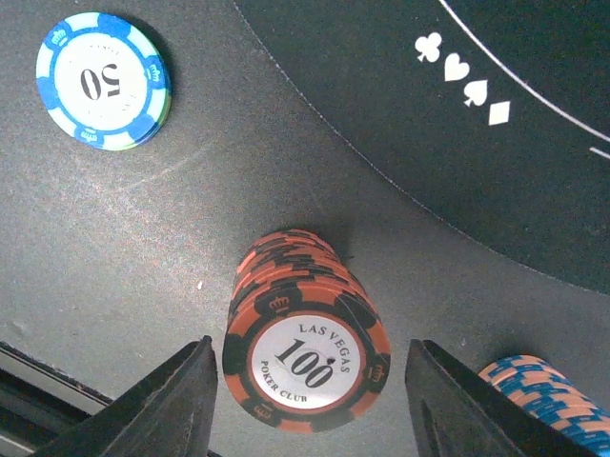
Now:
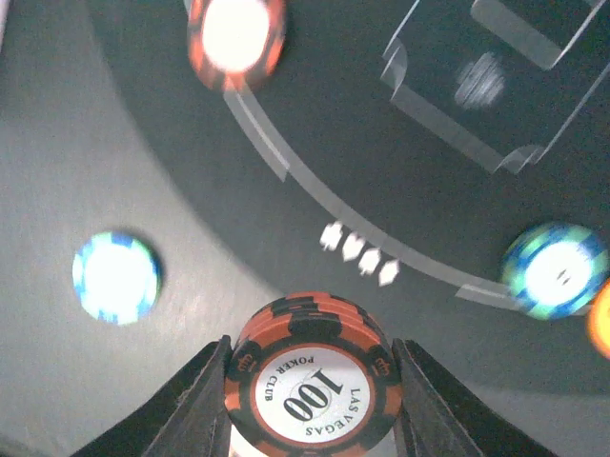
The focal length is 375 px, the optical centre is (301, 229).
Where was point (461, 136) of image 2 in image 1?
out of view
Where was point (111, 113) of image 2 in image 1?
out of view
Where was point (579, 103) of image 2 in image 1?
out of view
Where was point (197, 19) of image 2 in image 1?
out of view
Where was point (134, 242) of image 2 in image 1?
[133, 31]
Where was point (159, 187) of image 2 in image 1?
out of view
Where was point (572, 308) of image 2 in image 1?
out of view
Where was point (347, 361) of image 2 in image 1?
moved
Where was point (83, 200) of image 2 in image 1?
out of view
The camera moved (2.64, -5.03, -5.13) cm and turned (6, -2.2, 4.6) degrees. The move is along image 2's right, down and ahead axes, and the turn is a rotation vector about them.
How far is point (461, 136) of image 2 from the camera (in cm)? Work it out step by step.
Same point in image 1: out of view, so can't triangulate
Depth by eye: about 16.7 cm
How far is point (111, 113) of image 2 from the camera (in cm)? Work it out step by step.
Same point in image 1: out of view, so can't triangulate
Depth by eye: about 16.7 cm
